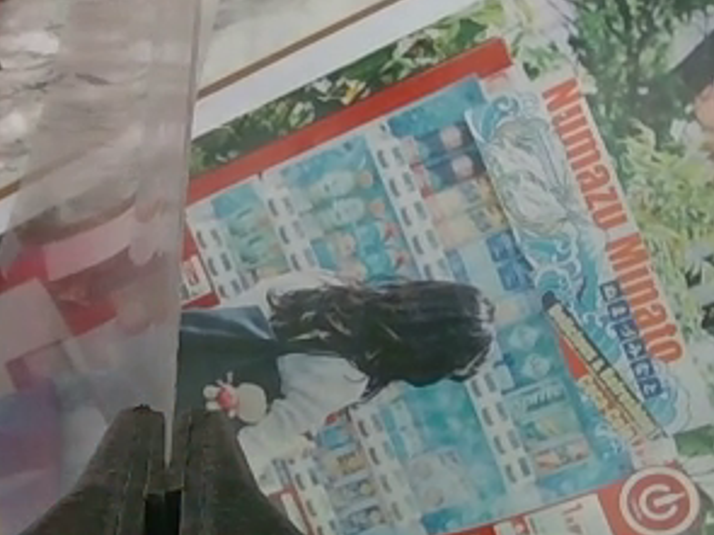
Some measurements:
Depth reading at point x=342, y=158?
397mm
Seen from the camera, which is farther off, point x=533, y=318 or point x=211, y=478?
point x=533, y=318
Work out how far point x=645, y=274 is from point x=342, y=158.
126mm
I'd like the distance from the camera to point x=139, y=516.
95mm
Point x=451, y=320 is how far from the camera?
392mm
